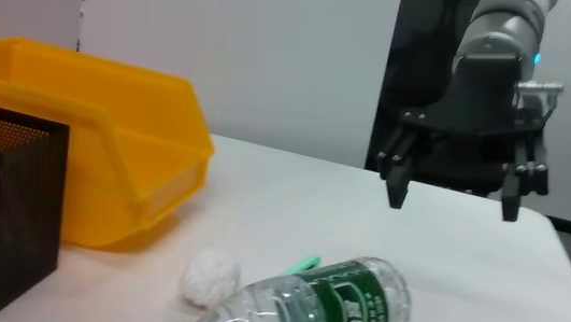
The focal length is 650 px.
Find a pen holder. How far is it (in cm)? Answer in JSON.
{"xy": [23, 200], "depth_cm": 41.6}
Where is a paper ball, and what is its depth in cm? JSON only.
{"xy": [208, 278], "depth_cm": 45.7}
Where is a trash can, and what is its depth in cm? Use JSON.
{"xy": [99, 147], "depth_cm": 47.8}
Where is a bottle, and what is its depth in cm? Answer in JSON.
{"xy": [314, 312], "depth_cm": 39.0}
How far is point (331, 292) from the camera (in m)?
0.406
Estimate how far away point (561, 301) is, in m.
0.585
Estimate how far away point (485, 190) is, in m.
1.995
